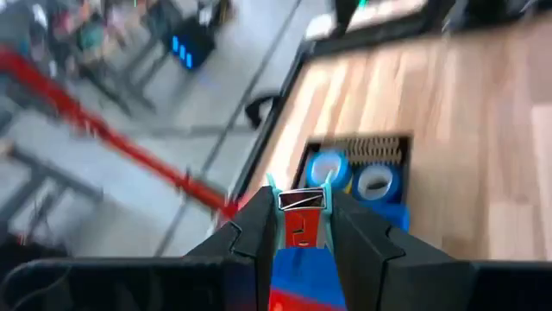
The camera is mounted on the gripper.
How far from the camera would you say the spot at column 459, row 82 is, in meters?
approximately 0.46 m
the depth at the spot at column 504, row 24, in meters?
approximately 0.48 m
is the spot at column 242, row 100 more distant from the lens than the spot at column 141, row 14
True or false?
false
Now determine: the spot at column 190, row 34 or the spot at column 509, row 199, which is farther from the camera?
the spot at column 190, row 34
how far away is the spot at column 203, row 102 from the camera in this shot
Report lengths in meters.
approximately 2.97 m
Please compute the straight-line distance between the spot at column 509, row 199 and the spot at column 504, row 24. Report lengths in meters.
approximately 0.35 m
